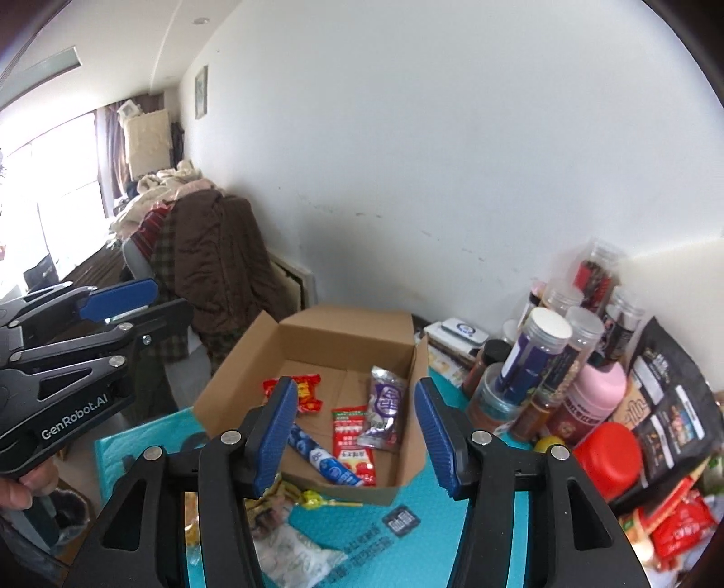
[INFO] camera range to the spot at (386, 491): 25.2cm
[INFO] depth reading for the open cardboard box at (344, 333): 44.7cm
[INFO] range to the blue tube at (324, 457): 32.3cm
